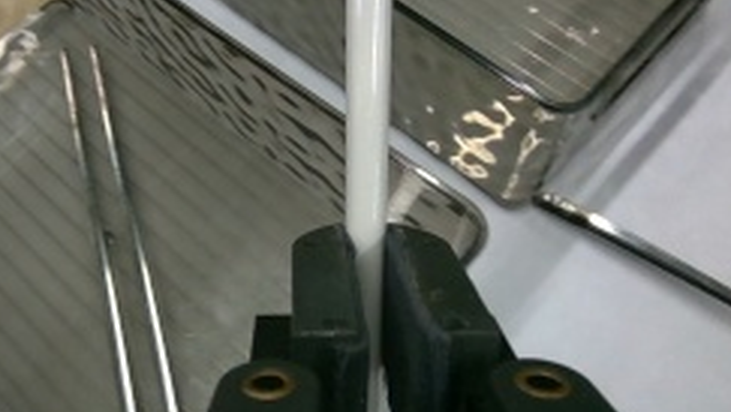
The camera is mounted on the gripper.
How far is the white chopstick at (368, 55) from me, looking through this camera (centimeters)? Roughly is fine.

9 cm.

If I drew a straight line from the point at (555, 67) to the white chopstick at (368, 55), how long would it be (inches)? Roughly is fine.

9 in.

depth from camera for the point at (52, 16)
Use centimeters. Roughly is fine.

33 cm.

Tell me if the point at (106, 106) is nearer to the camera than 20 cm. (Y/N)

N.

